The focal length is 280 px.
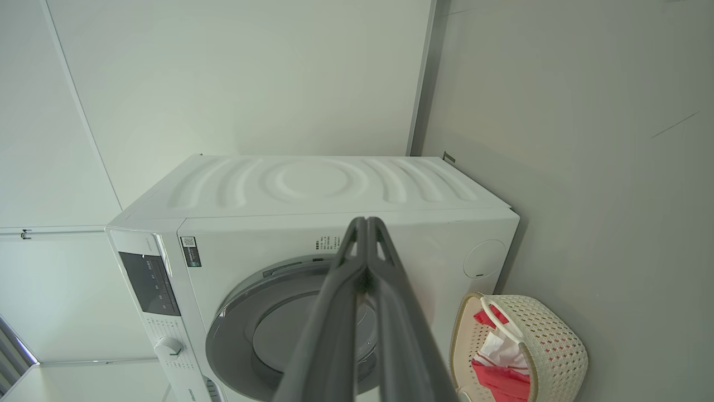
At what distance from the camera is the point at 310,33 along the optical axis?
32.12 inches

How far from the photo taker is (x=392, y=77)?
2.997 feet

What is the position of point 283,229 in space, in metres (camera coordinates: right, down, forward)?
(-0.121, 0.048, 0.464)

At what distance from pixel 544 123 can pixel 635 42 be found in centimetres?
19.4

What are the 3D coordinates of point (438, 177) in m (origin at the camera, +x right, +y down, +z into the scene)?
(0.201, -0.056, 0.660)

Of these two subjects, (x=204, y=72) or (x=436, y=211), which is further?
(x=204, y=72)

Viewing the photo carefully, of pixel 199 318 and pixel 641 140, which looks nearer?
pixel 641 140

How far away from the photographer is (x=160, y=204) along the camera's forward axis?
48.7 centimetres

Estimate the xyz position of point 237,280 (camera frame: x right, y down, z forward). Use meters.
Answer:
(-0.210, 0.141, 0.488)

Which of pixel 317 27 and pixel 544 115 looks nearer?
pixel 544 115

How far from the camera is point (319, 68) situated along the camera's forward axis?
0.869 m

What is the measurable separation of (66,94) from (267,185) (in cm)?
73.3

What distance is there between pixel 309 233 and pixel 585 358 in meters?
0.488

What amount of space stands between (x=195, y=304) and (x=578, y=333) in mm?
680

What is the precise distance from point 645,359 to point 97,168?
1347mm

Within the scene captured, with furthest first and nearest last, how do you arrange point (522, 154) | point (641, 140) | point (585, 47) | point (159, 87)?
point (159, 87)
point (522, 154)
point (585, 47)
point (641, 140)

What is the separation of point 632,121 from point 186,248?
0.713 m

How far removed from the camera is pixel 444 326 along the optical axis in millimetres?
668

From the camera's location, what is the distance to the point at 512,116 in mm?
625

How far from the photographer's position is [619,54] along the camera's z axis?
392 mm

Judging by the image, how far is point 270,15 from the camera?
77.7 cm

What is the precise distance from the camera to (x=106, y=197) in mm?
886

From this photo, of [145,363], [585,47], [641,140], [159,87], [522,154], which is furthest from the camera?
[145,363]
